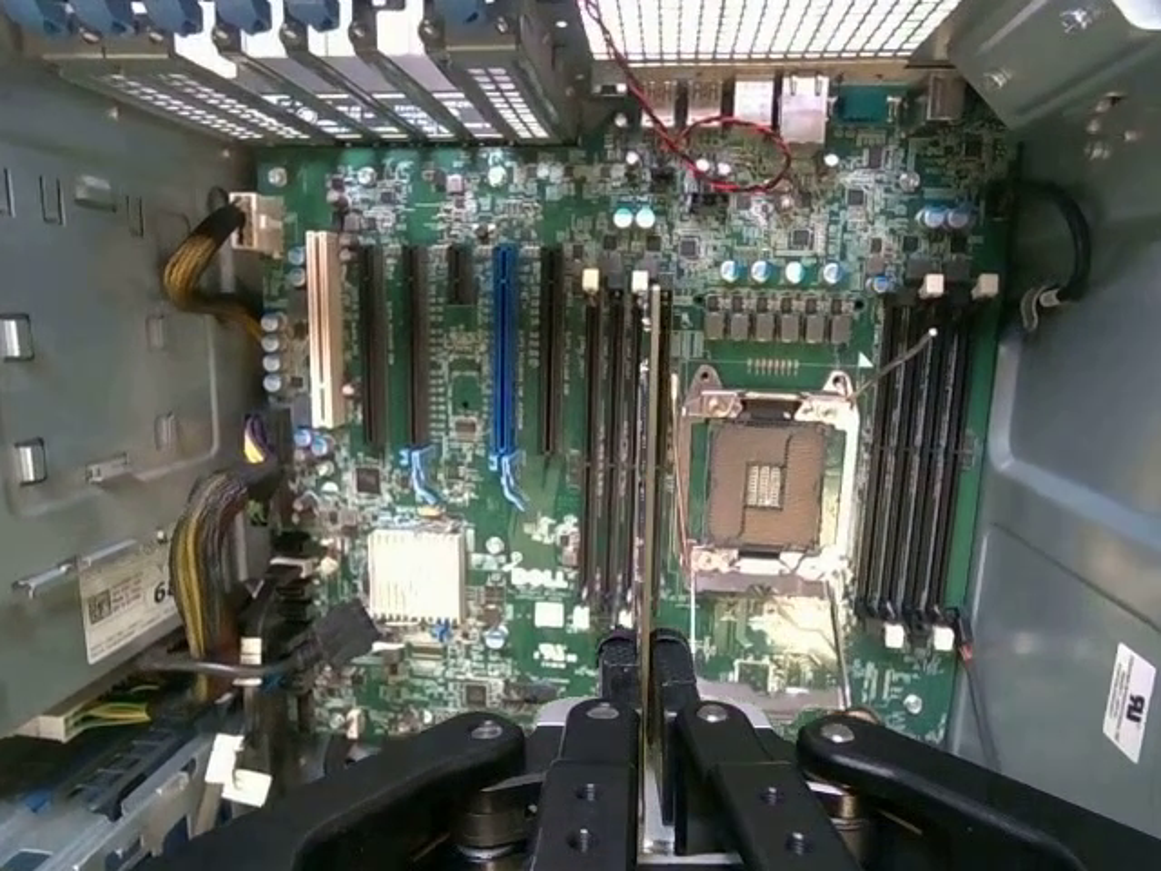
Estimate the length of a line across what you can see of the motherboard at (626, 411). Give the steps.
Real size ≈ 31.5 cm
Edge pixels: (273, 409), (986, 414)
Size in pixels = √((986 - 273)² + (414 - 409)²) = 713 px
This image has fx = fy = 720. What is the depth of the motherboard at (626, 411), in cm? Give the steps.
Depth = focal length × real size / size in pixels = 720 × 31.5 / 713 = 31.8 cm
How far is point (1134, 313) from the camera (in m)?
0.212
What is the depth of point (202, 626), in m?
0.272
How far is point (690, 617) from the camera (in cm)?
33.0
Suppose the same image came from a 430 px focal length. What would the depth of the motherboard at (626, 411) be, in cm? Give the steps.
Depth = focal length × real size / size in pixels = 430 × 31.5 / 713 = 19.0 cm
